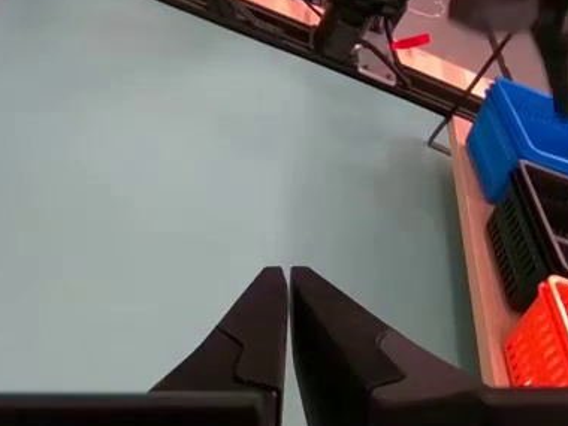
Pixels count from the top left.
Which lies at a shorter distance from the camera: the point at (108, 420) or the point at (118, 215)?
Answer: It's the point at (108, 420).
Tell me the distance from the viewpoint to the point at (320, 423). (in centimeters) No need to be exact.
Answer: That's 8 cm.
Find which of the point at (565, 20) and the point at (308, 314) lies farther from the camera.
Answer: It would be the point at (565, 20).
